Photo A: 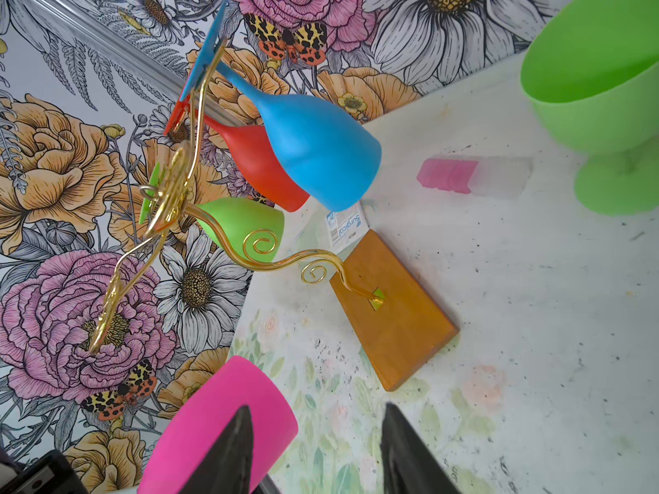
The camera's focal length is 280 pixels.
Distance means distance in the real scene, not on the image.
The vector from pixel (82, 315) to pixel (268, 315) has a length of 420 mm.
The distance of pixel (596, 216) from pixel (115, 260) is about 860 mm.
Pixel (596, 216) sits 288 mm from the camera.
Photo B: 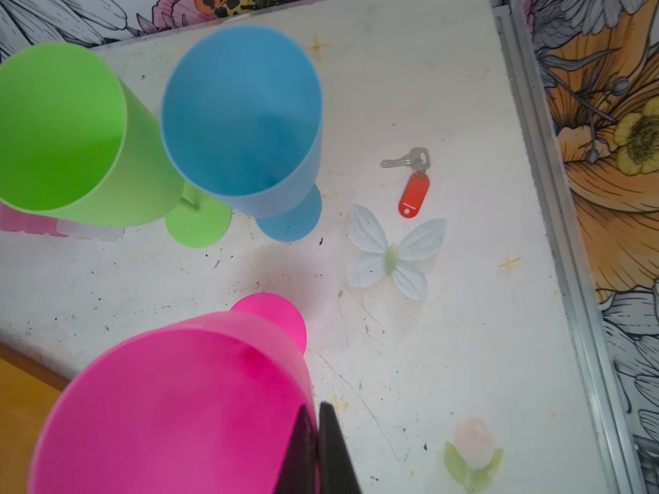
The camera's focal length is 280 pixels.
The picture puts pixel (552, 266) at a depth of 301 mm.
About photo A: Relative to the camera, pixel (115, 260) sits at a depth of 643 mm.
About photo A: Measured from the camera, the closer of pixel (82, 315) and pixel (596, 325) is pixel (596, 325).
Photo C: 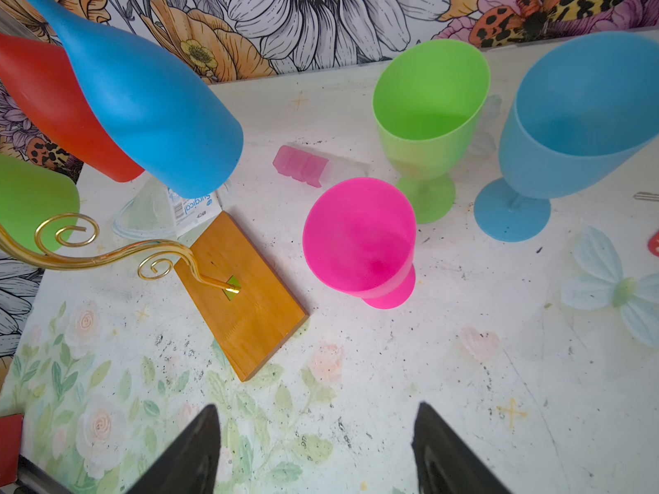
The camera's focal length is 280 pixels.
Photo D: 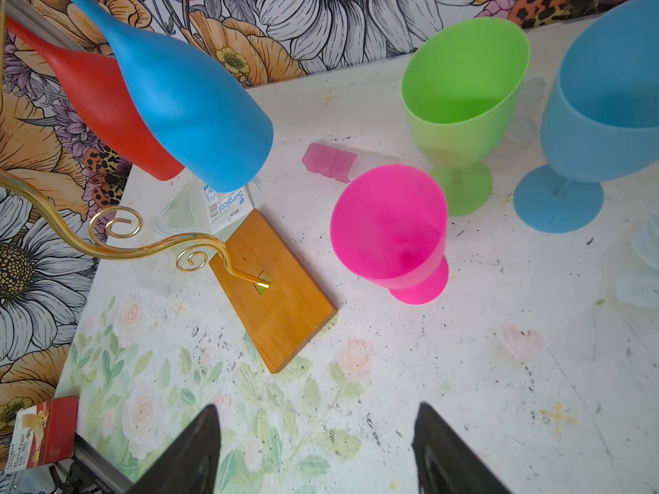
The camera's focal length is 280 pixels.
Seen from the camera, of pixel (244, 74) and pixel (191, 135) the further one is pixel (244, 74).
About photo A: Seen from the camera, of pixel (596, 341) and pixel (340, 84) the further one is pixel (340, 84).
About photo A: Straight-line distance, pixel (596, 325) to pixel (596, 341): 13 mm.
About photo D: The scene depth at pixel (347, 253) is 223 mm.
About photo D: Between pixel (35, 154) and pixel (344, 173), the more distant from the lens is pixel (35, 154).
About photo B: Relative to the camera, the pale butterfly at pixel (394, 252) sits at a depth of 299 mm.
